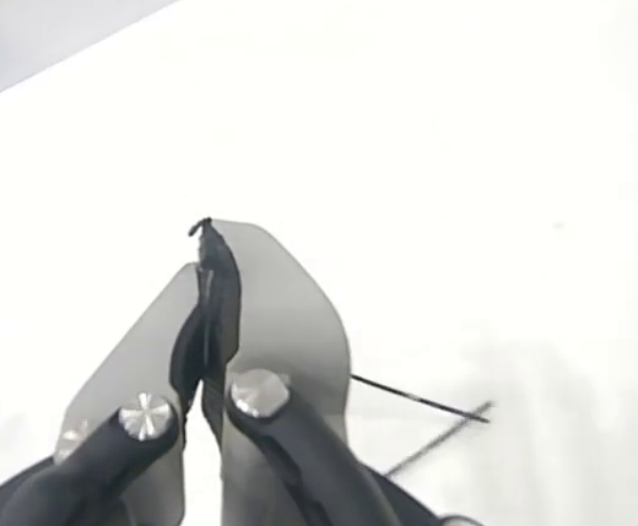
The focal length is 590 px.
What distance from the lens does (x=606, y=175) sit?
11.11 inches

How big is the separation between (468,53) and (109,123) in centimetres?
31.5

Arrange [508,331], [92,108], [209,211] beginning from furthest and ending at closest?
[92,108]
[209,211]
[508,331]

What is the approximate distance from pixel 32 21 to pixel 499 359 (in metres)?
2.469

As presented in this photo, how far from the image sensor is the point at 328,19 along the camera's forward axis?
1.326ft

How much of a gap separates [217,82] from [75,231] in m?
0.174

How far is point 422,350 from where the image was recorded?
28.6 centimetres

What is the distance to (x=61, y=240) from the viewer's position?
45.7 cm

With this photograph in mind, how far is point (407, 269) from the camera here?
0.307 meters

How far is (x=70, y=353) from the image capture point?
15.65 inches

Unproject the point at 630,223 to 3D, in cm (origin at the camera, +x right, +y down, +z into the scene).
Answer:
(13.0, -1.6, 26.9)

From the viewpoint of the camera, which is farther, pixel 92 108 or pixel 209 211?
pixel 92 108

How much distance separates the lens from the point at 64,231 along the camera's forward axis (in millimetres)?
461

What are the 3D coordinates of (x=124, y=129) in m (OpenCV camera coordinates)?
(-0.173, -0.120, 0.477)

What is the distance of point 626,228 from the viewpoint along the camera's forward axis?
0.883ft

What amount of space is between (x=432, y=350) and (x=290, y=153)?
0.164 m

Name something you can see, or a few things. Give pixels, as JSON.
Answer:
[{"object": "zip tie", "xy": [204, 231]}]
